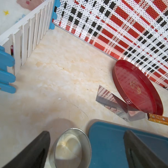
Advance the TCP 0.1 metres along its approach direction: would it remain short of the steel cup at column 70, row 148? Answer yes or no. No
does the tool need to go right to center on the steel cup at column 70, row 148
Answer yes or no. No
